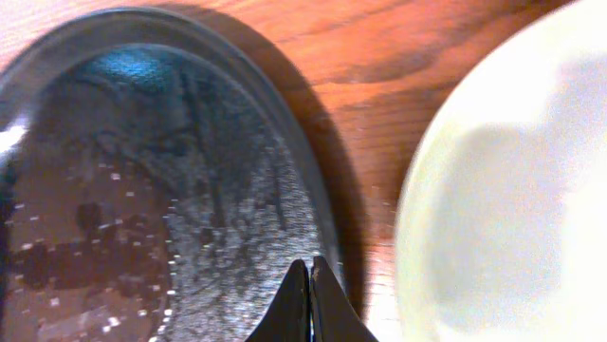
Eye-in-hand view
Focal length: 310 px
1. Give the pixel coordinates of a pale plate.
(513, 190)
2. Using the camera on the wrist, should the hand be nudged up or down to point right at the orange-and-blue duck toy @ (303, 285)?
The camera can't see the orange-and-blue duck toy from here.
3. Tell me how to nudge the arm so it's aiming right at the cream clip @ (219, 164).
This photo doesn't show any cream clip.
